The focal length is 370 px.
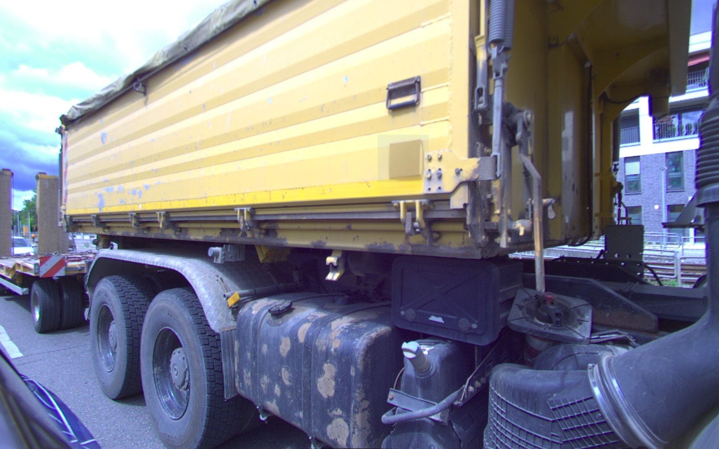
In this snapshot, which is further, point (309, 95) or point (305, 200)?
point (305, 200)

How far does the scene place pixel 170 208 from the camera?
8.45 feet

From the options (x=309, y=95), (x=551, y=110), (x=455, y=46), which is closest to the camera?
(x=455, y=46)

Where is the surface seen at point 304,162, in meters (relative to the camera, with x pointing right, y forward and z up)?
(-0.25, 1.89, 0.30)

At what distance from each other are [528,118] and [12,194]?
51.2ft

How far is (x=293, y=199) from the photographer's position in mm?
1567

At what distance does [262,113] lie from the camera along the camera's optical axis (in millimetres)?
1620

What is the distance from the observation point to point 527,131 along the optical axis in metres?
1.08

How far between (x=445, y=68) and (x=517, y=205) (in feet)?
1.54

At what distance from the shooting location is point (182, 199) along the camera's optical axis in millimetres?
2337

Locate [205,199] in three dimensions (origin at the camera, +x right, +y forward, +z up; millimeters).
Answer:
(-785, 1978, 121)

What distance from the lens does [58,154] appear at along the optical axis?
4244mm

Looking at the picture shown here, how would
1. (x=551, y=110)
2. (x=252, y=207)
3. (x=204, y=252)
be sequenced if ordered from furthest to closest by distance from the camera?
1. (x=204, y=252)
2. (x=252, y=207)
3. (x=551, y=110)

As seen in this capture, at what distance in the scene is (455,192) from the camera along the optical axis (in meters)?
1.12

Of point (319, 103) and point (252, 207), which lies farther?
point (252, 207)

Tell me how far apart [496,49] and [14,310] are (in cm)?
984

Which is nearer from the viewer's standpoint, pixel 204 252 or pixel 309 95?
pixel 309 95

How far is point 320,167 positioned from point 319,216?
436 millimetres

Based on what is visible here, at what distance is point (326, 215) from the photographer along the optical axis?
5.75 ft

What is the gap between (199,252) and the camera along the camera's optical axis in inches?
108

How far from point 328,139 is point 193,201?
2.88 ft

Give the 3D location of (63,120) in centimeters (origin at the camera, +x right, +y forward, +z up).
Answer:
(-311, 400, 107)

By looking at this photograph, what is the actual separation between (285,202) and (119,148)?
207 cm
